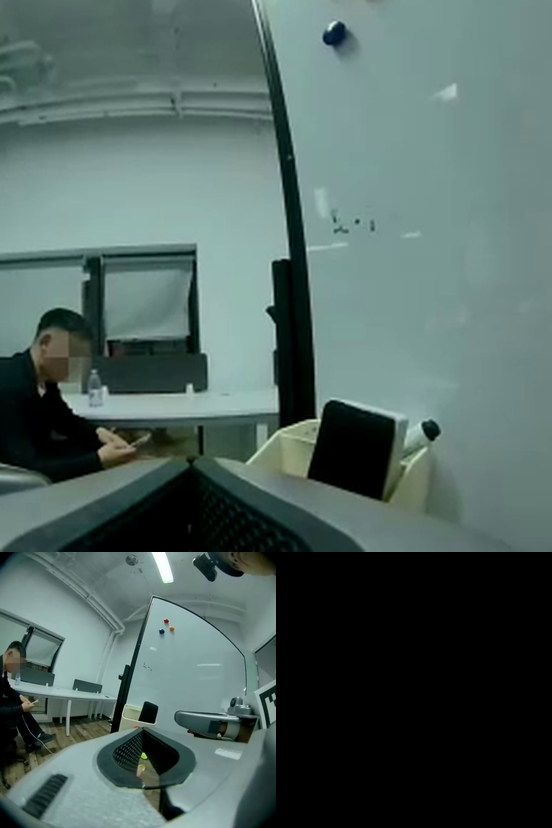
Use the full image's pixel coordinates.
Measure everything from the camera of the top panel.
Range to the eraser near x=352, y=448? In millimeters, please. 190mm
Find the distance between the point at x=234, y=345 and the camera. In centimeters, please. 214.4cm
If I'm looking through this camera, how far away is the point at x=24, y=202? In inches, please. 74.0in
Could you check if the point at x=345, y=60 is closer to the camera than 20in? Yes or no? yes
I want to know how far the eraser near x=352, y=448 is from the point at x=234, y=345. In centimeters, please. 201.4cm
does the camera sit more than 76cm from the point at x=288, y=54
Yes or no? no
